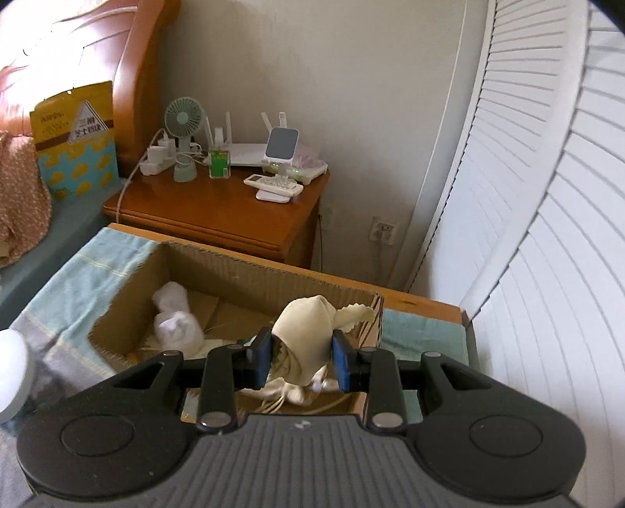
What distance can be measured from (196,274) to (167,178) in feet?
1.69

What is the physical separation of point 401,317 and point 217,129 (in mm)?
577

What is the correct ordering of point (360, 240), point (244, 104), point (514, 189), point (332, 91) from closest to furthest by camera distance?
point (514, 189), point (332, 91), point (244, 104), point (360, 240)

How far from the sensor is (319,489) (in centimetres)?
3.9

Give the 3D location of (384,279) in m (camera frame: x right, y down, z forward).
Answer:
(0.288, 0.037, 1.013)

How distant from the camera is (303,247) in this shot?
0.79 metres

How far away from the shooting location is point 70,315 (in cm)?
27.6

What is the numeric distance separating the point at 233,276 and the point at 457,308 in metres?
0.29

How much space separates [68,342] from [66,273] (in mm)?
133

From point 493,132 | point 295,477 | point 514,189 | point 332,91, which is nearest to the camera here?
point 295,477

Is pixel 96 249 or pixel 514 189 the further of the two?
pixel 96 249

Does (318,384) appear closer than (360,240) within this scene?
Yes

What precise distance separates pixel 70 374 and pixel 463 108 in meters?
0.91

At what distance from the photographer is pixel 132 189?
2.061ft

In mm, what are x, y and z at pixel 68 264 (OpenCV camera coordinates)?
(-356, -7, 338)

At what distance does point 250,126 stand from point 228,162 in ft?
0.66

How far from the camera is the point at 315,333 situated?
0.12 m

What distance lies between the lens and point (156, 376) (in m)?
0.07

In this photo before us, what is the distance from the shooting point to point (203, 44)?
25.19 inches

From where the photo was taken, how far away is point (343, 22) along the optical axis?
547mm

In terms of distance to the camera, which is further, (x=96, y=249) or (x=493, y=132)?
(x=493, y=132)

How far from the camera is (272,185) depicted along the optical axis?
621mm

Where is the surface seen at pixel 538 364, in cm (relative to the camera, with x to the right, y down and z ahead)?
(20.7, 8.4, 18.5)
